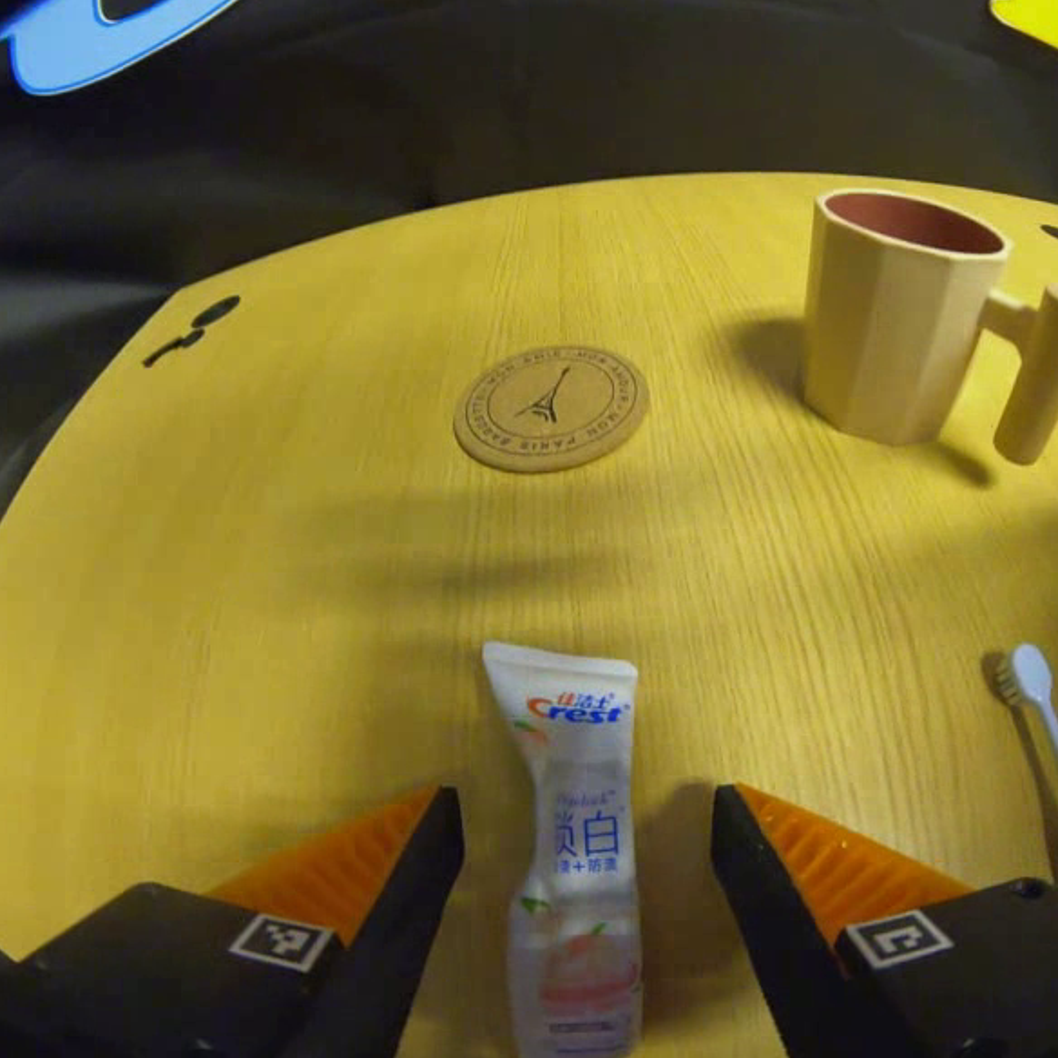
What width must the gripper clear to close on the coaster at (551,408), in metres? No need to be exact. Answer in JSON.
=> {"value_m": 0.09}
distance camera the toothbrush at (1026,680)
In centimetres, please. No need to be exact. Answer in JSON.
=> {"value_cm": 14}
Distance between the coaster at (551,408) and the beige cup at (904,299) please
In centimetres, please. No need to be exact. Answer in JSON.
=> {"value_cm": 16}
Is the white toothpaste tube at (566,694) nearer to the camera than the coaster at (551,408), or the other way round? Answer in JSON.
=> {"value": "white toothpaste tube"}
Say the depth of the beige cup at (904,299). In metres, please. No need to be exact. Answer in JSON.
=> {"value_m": 0.16}
